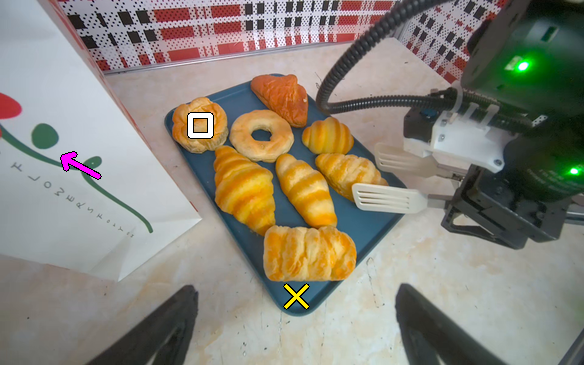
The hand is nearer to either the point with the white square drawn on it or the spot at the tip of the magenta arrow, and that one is the spot at the tip of the magenta arrow.
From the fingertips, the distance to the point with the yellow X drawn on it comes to 18 cm.
